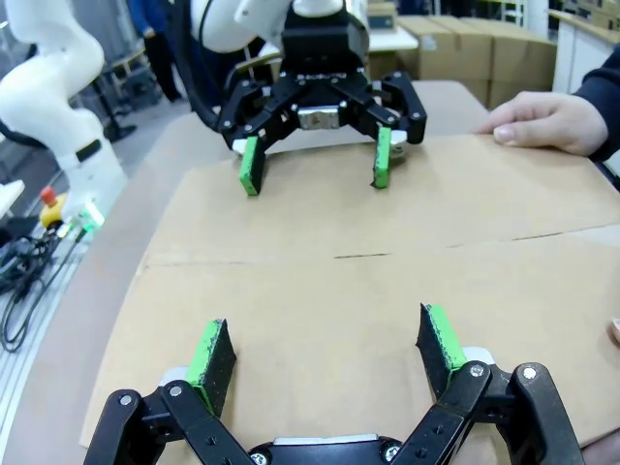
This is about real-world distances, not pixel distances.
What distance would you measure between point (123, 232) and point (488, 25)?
2950 mm

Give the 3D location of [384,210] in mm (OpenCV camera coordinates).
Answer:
(43, -17, 202)

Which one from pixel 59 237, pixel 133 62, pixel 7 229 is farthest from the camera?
pixel 133 62

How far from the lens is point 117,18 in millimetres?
3476

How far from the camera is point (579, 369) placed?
112 millimetres

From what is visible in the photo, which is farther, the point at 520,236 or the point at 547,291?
the point at 520,236

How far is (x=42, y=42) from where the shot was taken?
419 mm

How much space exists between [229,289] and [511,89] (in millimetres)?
2750

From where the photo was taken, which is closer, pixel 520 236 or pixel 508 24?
pixel 520 236

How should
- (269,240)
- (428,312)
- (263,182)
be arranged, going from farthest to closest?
(263,182), (269,240), (428,312)

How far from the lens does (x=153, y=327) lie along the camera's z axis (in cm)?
16.2

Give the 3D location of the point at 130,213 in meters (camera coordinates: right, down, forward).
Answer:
(-0.251, -0.038, 0.448)

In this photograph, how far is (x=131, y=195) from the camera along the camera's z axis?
0.48m

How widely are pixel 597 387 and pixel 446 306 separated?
0.270 ft

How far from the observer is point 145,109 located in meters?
3.50

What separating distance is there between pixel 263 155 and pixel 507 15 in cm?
497.9

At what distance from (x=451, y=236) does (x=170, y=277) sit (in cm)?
15.6

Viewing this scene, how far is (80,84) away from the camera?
52.0 cm

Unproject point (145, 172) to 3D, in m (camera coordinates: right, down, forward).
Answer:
(-0.268, -0.110, 0.525)

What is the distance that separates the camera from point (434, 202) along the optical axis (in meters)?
0.20

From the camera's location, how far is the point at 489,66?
2.06 metres

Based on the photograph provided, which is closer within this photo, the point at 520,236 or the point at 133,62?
the point at 520,236

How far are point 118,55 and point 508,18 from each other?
502.1cm
